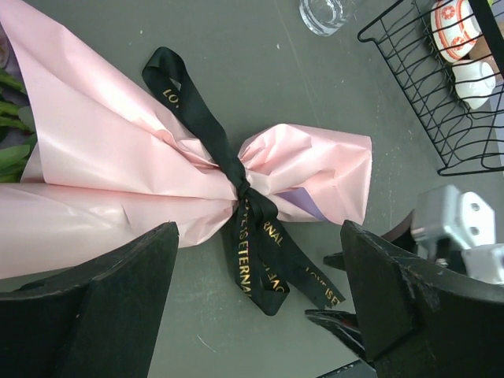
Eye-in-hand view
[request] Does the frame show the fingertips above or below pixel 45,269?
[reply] Above
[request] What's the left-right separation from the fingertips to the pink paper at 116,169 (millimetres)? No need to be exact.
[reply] Left 95mm
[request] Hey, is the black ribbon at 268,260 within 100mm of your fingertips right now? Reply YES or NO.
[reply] NO
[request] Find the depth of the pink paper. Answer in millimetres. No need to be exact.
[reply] 206mm
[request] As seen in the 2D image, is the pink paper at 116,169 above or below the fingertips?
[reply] Above
